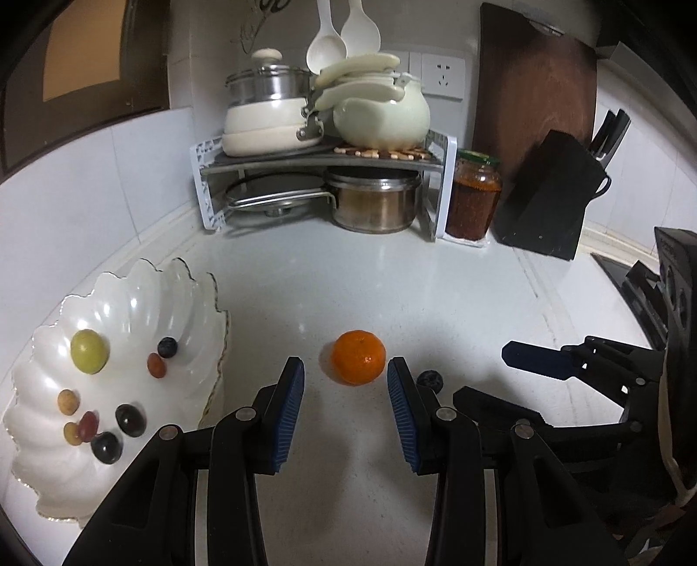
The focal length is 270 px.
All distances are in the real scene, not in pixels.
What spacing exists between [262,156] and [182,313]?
25.3 centimetres

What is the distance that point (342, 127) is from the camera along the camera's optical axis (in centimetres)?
35.3

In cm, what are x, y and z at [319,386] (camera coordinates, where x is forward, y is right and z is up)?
(21.1, -2.1, -7.5)

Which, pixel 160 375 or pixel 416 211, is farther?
pixel 416 211

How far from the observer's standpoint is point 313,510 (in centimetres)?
13.2

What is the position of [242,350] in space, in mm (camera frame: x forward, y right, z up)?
(239, -98, -53)

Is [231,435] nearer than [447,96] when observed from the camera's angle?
Yes

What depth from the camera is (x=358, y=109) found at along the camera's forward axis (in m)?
0.314

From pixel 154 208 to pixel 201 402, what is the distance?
346 millimetres

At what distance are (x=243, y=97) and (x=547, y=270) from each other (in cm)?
55.5

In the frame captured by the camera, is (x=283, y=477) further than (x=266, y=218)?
No

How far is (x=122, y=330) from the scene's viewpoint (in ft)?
0.743

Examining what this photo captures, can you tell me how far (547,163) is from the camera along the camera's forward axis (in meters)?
0.306

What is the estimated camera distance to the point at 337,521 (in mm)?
127

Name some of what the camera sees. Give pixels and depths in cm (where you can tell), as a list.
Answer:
- white scalloped bowl [144,283]: 23.8 cm
- green grape [89,350]
- cutting board [536,82]
- orange mandarin [359,356]: 19.8 cm
- corner rack [322,157]: 34.0 cm
- knife block [549,196]: 32.3 cm

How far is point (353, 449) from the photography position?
0.554ft

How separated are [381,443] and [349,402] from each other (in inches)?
1.68

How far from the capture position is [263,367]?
226 millimetres
